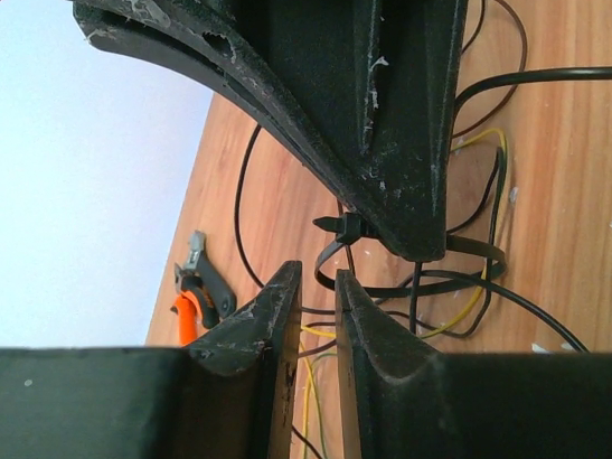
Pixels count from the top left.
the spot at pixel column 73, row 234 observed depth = 24 inches
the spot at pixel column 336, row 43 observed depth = 4 inches
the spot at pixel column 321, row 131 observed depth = 4 inches
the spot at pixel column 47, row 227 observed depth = 23 inches
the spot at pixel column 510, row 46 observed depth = 8 inches
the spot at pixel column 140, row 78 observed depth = 27 inches
